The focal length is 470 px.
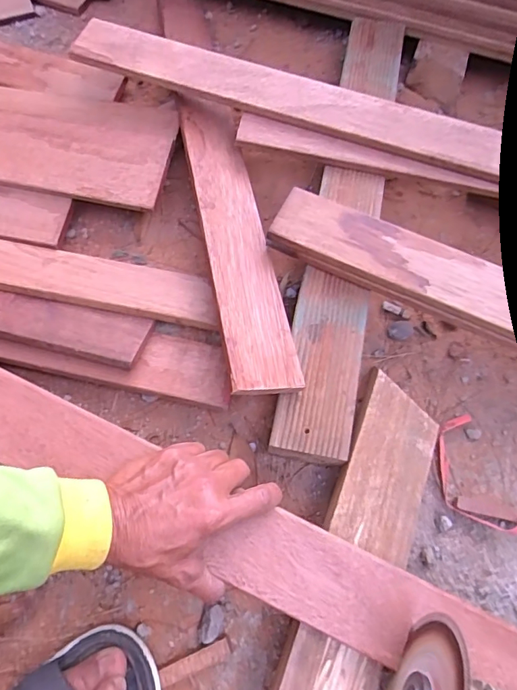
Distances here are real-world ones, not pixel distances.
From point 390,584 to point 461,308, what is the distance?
9.65 inches

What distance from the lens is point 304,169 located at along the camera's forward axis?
0.571 m

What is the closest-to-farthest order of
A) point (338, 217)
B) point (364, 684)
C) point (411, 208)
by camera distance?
point (364, 684) < point (338, 217) < point (411, 208)

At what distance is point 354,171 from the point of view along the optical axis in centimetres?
51.4

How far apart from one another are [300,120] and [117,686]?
1.813ft

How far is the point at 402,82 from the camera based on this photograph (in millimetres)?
649

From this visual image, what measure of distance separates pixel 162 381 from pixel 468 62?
58.7 centimetres

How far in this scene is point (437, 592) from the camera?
13.91 inches

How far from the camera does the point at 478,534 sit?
41.9cm

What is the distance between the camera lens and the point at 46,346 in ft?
1.433

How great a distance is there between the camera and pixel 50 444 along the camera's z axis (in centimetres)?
37.2

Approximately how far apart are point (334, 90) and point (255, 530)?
1.547 ft

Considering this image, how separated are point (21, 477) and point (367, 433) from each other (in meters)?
0.270

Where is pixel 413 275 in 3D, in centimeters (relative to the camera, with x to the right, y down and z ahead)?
(14.6, -6.6, 44.0)

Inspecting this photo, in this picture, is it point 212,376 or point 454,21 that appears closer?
point 212,376

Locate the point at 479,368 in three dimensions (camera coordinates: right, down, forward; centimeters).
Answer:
(23.0, 2.5, 48.4)

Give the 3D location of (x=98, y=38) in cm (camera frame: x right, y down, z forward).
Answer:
(-18.8, -35.8, 54.5)

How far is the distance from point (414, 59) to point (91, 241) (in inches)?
19.36

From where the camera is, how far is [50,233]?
502mm

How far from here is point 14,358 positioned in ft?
1.458

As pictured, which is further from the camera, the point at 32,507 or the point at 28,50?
the point at 28,50

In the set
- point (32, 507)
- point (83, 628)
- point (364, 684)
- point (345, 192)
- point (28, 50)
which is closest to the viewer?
point (32, 507)
